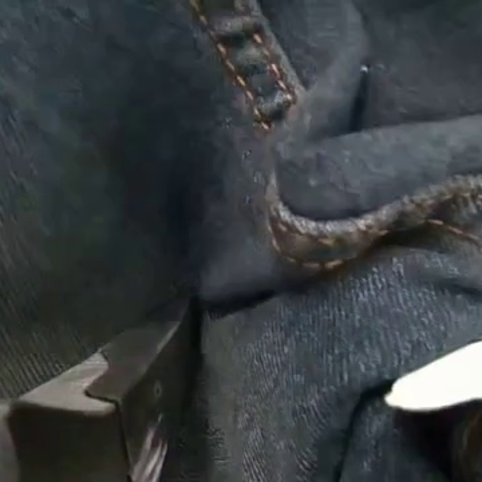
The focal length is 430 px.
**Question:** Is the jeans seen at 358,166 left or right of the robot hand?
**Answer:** right

